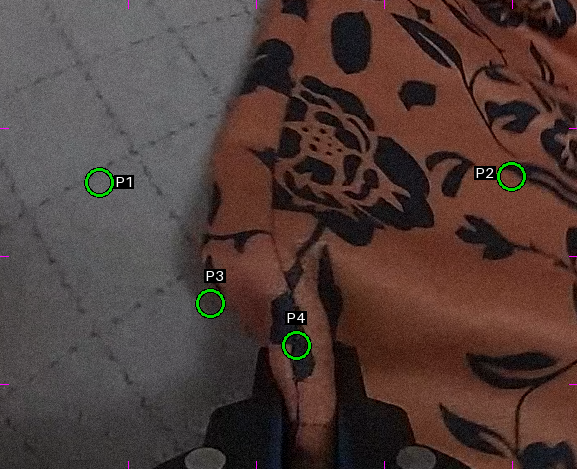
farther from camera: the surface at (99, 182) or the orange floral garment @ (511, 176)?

As for the surface at (99, 182) and the orange floral garment @ (511, 176), the farther away is the orange floral garment @ (511, 176).

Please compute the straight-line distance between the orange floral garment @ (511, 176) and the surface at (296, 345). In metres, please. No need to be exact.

The actual distance between the orange floral garment @ (511, 176) and the surface at (296, 345) is close to 0.12 metres.

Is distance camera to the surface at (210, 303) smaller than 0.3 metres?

yes

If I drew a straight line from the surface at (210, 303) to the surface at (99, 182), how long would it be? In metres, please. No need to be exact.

The surface at (99, 182) lies at a distance from the surface at (210, 303) of about 0.05 metres.

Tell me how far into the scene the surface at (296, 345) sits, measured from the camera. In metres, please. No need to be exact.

In camera coordinates, the surface at (296, 345) has a depth of 0.10 metres.

